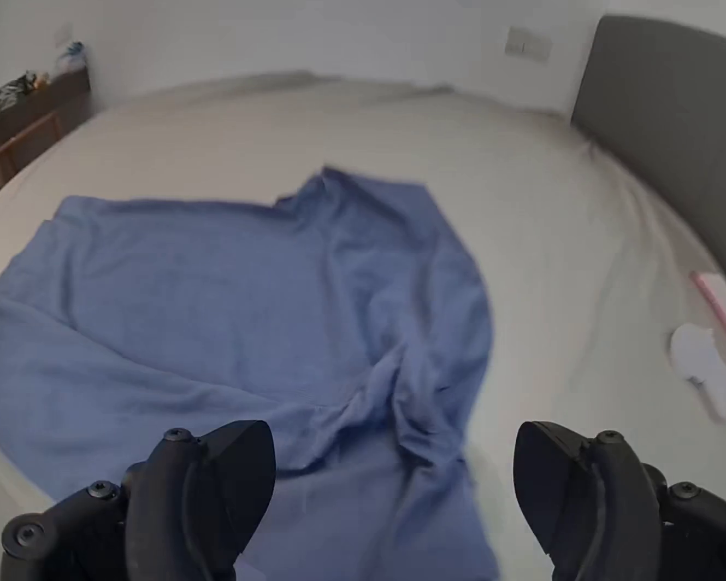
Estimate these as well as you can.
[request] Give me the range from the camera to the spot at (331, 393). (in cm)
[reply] 22.3 centimetres
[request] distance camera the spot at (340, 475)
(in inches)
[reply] 7.1 inches
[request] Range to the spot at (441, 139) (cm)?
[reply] 56.4 centimetres
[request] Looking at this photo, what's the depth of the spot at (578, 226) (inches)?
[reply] 15.2 inches
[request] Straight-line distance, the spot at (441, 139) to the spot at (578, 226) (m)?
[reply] 0.322 metres
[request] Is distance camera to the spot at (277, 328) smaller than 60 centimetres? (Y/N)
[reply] Y
